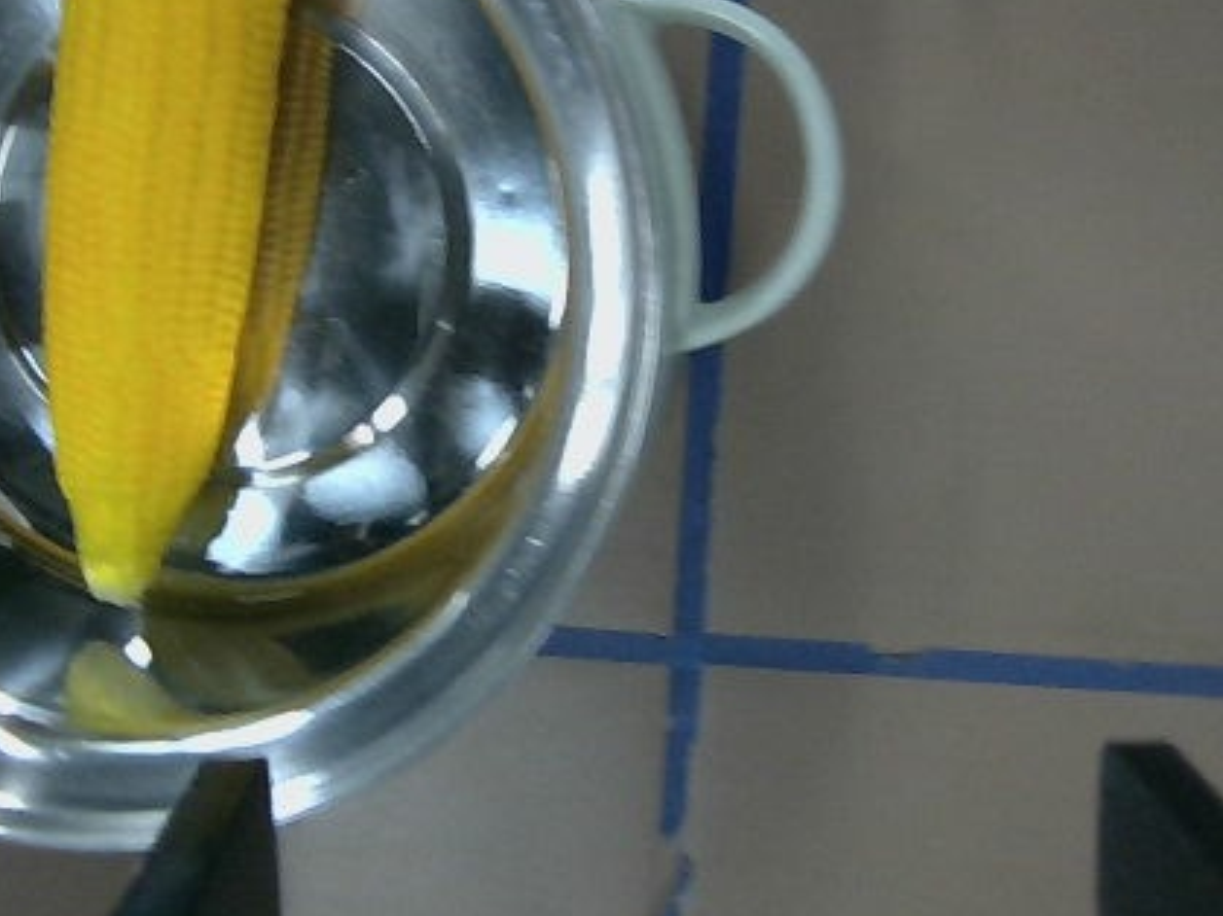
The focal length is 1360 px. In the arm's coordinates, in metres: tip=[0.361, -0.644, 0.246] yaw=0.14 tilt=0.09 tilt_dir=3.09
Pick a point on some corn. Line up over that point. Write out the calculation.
Corn: at (173, 10)
Where the gripper would land: (696, 416)
Gap right in the picture: about -0.112 m
Gap up in the picture: about 0.110 m
Picture right, in the arm's axes = (cos(yaw), sin(yaw)) = (cos(0.14), sin(0.14)) = (0.990, 0.140)
Picture up, in the arm's axes = (-sin(yaw), cos(yaw)) = (-0.140, 0.990)
Move = gap right * picture right + gap up * picture up = -0.112 * (0.990, 0.140) + 0.110 * (-0.140, 0.990) = (-0.126, 0.093) m
New position = tip + move = (0.361, -0.644) + (-0.126, 0.093) = (0.235, -0.551) m
Distance to move = sqrt((-0.126)^2 + 0.093^2) = 0.157 m
Already lined up (within 0.02 m)? 0.157 >= 0.02, so no
